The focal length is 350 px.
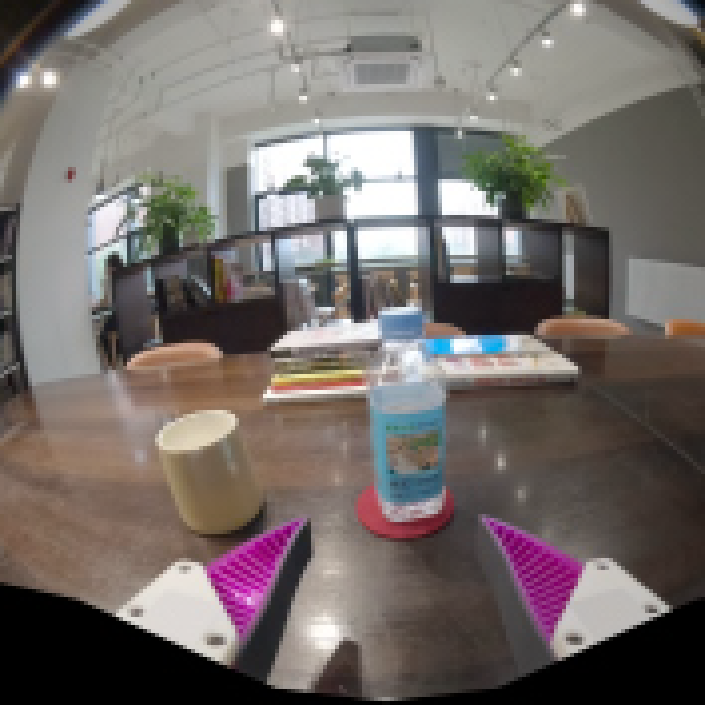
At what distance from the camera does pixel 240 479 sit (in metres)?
0.28

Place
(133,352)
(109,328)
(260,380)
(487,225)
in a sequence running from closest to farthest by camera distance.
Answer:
(260,380)
(487,225)
(133,352)
(109,328)

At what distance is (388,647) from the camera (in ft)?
0.50

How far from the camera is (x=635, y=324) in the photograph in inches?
123.48

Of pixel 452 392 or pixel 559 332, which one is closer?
pixel 452 392

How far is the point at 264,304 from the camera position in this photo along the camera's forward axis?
5.721 ft

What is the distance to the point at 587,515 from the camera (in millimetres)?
228

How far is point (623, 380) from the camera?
1.664 ft

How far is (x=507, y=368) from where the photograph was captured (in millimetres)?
544

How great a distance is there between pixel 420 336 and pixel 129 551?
33.0cm

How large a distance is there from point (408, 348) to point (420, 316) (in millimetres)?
24

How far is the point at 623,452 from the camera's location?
0.30m

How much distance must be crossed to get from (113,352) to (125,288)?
1.49 m

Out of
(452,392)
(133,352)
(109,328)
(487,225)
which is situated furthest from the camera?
(109,328)

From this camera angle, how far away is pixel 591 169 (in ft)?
11.27

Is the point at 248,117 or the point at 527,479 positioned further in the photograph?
the point at 248,117

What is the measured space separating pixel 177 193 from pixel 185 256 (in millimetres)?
427

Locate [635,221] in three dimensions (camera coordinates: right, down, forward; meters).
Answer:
(3.222, -1.675, 2.823)

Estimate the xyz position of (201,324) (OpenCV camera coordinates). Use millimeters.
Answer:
(-827, -166, 1775)

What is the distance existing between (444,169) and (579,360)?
6.33 metres

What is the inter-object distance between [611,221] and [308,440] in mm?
4787

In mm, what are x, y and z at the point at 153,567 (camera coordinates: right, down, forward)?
(-182, 180, 222)

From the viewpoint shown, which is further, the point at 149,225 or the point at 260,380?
the point at 149,225
